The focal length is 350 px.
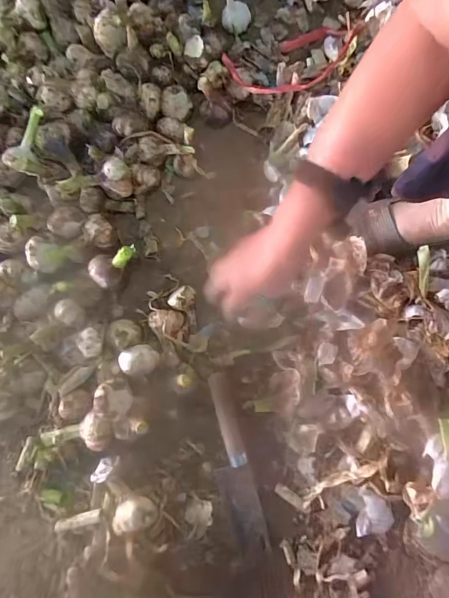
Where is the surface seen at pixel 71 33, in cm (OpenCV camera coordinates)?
(-24.7, -43.0, 55.2)

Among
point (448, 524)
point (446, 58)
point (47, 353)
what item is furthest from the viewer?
point (47, 353)

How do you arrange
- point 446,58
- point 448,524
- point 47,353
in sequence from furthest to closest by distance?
point 47,353
point 448,524
point 446,58

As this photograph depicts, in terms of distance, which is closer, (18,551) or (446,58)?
(446,58)

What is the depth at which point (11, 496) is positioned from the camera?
0.491m

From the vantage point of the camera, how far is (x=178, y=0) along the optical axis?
1.923 feet

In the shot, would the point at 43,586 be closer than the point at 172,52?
Yes

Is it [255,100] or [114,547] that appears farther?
[255,100]

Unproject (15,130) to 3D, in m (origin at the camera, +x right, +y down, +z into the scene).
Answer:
(-0.341, -0.277, 0.568)

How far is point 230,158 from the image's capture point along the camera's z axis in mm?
570

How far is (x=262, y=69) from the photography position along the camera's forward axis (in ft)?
1.953

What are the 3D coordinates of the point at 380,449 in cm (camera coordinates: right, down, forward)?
(20.0, 19.1, 45.6)

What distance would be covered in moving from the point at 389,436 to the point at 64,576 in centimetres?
44.4

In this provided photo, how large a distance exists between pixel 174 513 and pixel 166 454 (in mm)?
73

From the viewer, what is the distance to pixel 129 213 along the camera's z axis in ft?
1.841

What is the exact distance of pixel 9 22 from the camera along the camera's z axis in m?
0.545

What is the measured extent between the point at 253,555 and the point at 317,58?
0.776m

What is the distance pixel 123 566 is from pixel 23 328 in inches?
13.47

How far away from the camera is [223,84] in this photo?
55.6cm

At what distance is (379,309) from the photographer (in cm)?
47.8

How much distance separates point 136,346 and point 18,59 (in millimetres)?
504

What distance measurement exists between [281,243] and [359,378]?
0.788ft

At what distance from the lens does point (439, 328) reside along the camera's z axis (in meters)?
0.445
